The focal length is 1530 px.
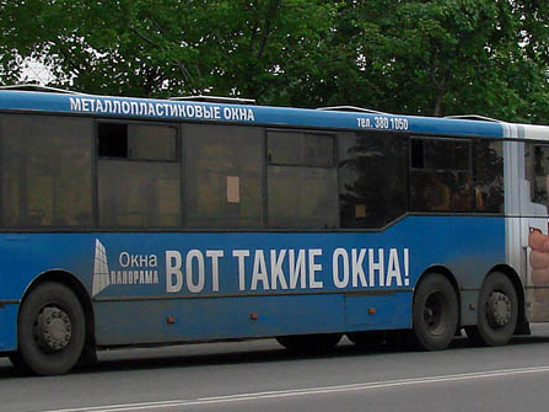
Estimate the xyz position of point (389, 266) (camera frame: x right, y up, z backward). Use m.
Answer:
(1.51, -0.79, -20.41)

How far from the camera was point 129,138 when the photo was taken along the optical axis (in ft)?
57.0

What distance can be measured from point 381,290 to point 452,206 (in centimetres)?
199

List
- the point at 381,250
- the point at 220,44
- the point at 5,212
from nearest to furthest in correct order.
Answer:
the point at 5,212
the point at 381,250
the point at 220,44

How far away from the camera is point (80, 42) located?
2859 centimetres

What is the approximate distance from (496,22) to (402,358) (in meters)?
11.6

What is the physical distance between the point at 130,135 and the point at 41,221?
1.71m

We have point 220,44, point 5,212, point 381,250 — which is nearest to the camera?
point 5,212

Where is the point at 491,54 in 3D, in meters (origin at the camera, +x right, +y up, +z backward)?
(4.13, 2.89, -29.52)

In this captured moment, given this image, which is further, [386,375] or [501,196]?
[501,196]

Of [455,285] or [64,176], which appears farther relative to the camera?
[455,285]

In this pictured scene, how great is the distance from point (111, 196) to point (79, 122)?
3.03 ft

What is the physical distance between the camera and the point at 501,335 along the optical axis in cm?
2211

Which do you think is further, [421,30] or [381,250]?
[421,30]

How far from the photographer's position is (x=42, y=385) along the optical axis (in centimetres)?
1506

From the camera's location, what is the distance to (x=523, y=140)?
22630 mm

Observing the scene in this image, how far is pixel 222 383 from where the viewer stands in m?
15.7

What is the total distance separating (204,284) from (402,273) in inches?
143

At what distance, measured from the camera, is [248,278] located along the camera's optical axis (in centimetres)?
1852

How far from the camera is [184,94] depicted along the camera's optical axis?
28353mm

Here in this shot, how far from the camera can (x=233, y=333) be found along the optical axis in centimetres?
1831

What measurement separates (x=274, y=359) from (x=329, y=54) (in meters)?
10.6

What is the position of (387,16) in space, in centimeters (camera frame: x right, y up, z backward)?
(213, 358, -2907)
